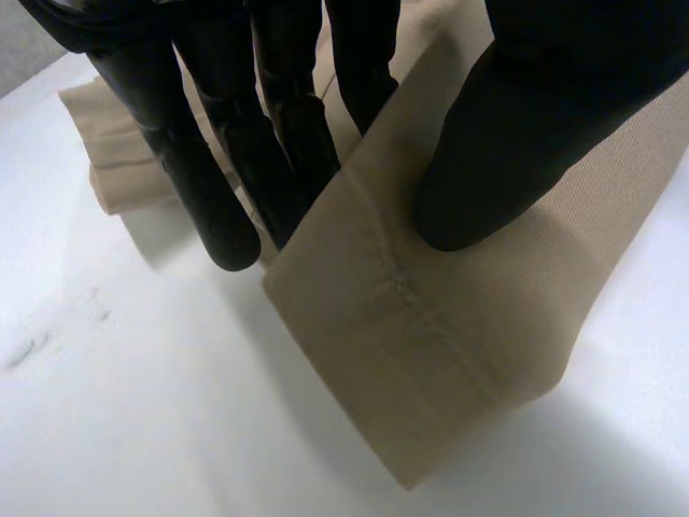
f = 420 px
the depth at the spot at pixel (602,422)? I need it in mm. ~125 millimeters
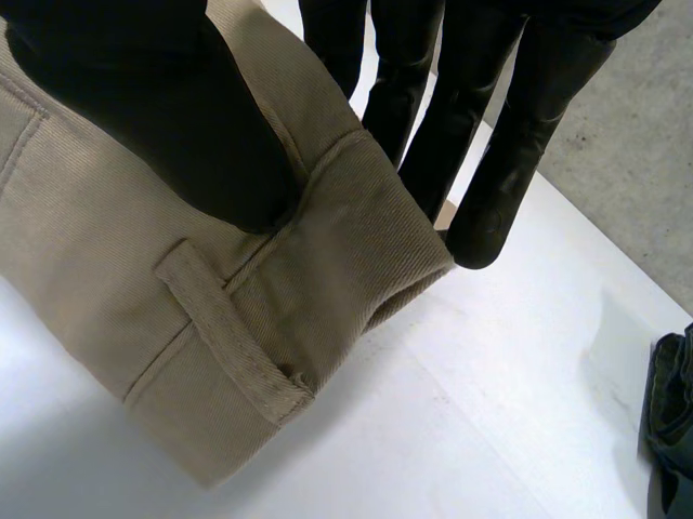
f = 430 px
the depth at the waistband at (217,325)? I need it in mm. ~114 millimeters
